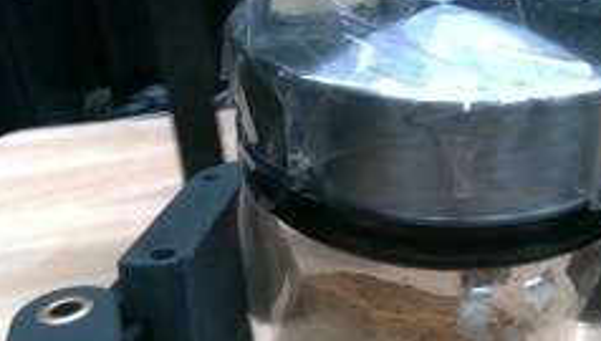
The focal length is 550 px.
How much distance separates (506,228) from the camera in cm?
6.0

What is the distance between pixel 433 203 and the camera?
0.060 metres

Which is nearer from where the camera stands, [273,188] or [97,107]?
[273,188]

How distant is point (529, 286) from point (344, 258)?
2.3 centimetres

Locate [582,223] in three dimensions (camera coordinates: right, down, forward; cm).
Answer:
(3.4, 0.6, 6.2)

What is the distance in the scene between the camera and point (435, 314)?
0.217 feet

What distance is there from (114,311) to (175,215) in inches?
0.71

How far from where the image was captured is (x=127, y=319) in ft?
0.244

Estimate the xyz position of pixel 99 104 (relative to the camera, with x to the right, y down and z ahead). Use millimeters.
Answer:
(-695, -231, 2017)

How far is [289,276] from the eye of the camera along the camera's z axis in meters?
0.075

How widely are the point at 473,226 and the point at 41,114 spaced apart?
5.142 ft

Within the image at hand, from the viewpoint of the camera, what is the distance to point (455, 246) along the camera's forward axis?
2.41 inches

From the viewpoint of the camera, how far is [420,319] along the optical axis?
6.7 cm

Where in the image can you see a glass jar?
(438, 243)

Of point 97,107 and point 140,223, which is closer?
point 140,223

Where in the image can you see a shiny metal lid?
(448, 64)

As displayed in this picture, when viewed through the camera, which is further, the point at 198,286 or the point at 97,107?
the point at 97,107

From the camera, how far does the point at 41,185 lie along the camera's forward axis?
1.075 feet
